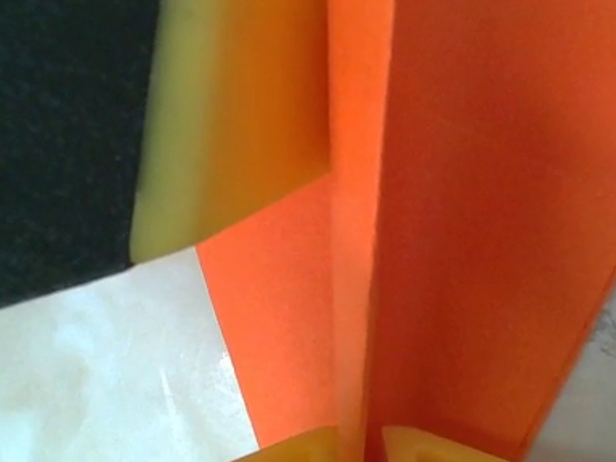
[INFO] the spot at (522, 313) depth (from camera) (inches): 3.4
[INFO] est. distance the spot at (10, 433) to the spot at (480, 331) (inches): 4.0
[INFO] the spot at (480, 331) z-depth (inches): 3.5
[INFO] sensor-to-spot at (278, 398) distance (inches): 4.1
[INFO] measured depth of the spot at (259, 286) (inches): 4.2
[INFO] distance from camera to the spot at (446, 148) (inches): 3.6
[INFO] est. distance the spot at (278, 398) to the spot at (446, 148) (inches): 1.9
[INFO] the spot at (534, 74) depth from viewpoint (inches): 3.3
